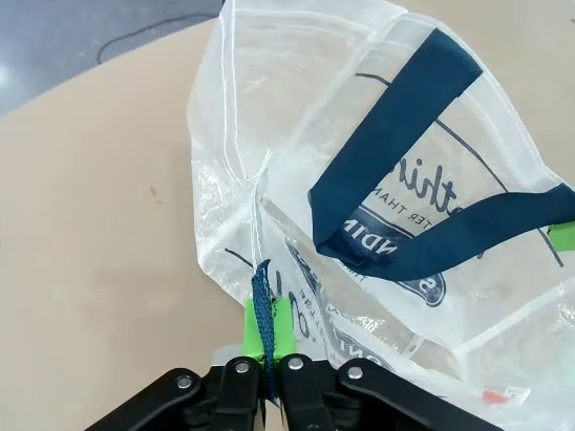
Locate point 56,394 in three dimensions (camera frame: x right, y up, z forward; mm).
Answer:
(-247, -190, 320)

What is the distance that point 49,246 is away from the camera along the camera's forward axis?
0.343 meters

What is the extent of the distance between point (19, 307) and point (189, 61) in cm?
33.1

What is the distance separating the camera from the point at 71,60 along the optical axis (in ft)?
4.226

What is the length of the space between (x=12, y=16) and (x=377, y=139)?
1941mm

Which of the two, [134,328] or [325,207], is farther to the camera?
[134,328]

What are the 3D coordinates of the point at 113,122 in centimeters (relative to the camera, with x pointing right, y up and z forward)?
(-18.7, 10.1, 37.3)

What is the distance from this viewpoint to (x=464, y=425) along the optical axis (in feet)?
0.244

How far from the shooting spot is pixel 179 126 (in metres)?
0.383

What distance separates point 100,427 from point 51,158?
1.212 feet

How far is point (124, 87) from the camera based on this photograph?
14.96 inches

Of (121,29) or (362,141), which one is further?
(121,29)

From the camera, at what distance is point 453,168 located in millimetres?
214

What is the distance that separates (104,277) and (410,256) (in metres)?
0.288

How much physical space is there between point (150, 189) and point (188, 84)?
0.403 feet

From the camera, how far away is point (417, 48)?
0.586 feet

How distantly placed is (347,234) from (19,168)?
358 millimetres

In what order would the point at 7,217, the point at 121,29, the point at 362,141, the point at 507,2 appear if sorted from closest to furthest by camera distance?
the point at 362,141 < the point at 7,217 < the point at 507,2 < the point at 121,29

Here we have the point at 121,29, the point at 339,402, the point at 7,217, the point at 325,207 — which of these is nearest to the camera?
the point at 339,402

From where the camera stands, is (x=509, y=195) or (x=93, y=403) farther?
(x=93, y=403)

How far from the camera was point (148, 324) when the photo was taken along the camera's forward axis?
34.8cm

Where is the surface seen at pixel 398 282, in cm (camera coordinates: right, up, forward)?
(8.9, -5.4, 29.4)

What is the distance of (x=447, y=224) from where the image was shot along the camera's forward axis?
23.0 centimetres
